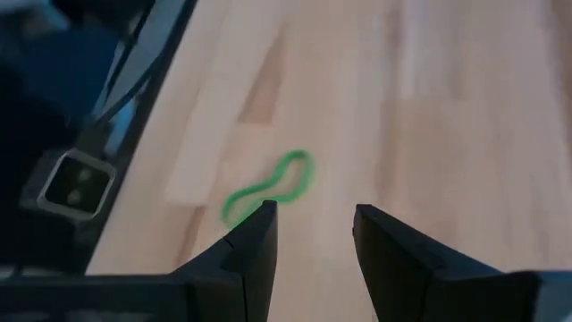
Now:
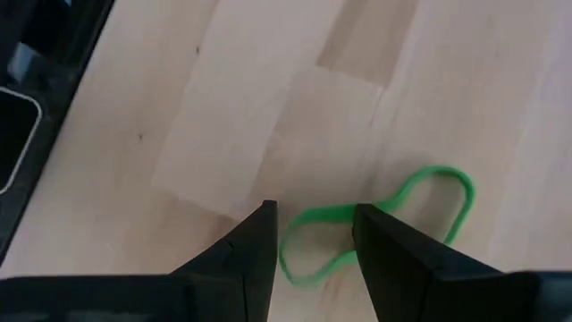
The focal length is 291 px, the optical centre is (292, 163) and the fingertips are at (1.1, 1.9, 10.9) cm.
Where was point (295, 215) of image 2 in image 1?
[230, 194]
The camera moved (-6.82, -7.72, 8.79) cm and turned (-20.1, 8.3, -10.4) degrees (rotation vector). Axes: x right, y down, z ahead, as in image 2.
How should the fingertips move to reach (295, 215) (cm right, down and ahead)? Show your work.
Match in image 1: (230, 194)
Lens distortion: small
Corrected for the turn = (230, 194) rotated by (20.1, -8.3, 10.4) degrees = (186, 73)
Parallax in y = 73 - 215 = -142 px
Pixels from centre = 73 - 163 = -90 px
Depth = (focal length * move down - pixels from centre * move ahead) / parallax = (291 * (-7.72) - (-90) * 8.79) / (-142) = (-2246.52 - (-791.1)) / (-142) = -1455.42 / (-142) = 10.2 cm
Right of the camera = (x - centre x) * depth / focal length = (295 - 292) * 10.2 / 291 = 0.1 cm
Down from the camera = (y - centre y) * depth / focal length = (215 - 163) * 10.2 / 291 = 1.8 cm
From the fingertips = (right, down, depth) - fingertips = (0.1, 1.8, 10.2) - (1.1, 1.9, 10.9) = (-1.0, -0.1, -0.7) cm
Would closing now pinch that exact spot? yes
